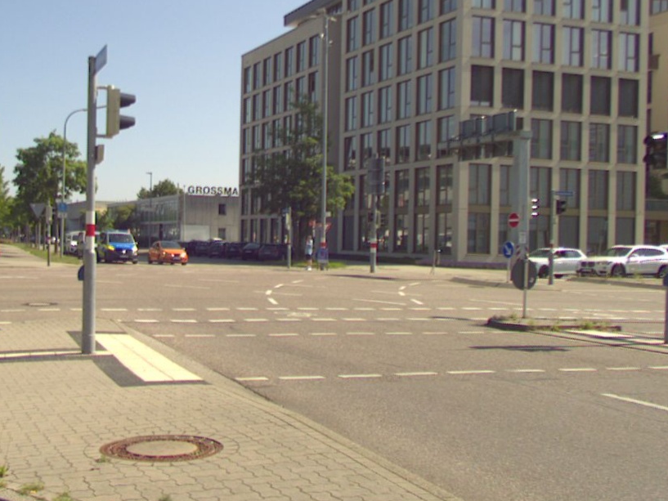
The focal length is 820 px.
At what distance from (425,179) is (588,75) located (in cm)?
1423

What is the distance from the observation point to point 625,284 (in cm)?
3487

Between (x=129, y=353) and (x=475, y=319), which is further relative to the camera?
(x=475, y=319)

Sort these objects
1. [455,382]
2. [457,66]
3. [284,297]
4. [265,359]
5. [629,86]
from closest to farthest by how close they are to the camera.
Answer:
[455,382] < [265,359] < [284,297] < [457,66] < [629,86]

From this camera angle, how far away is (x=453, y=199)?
63.1m

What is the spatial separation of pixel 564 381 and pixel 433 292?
1731cm

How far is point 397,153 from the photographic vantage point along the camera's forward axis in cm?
6996

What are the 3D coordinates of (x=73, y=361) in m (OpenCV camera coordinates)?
(-2.97, 1.26, 9.05)

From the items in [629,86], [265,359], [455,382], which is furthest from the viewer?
[629,86]

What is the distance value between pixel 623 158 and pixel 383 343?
62.2m

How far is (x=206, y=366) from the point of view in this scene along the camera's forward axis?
30.4 feet

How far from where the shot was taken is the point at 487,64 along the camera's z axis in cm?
6361

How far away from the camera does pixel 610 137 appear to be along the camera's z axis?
6935cm

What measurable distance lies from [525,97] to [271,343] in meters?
56.6

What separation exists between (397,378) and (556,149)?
198 ft

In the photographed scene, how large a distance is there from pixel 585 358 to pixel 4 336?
7.98 meters

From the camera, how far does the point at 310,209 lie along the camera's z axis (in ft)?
196

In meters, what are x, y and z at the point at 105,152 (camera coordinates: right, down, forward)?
(-2.69, -1.13, 9.34)

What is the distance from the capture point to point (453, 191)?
6306 centimetres

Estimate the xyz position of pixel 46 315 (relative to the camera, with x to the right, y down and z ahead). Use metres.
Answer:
(-5.38, 1.20, 14.72)

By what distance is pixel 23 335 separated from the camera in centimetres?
1115

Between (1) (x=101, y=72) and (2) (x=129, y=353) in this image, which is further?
(2) (x=129, y=353)

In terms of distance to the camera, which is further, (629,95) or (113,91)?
(629,95)
